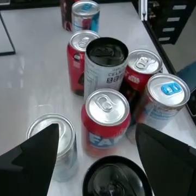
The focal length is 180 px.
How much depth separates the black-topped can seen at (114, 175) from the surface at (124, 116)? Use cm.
6.8
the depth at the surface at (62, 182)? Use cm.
27.7
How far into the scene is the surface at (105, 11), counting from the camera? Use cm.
56.5
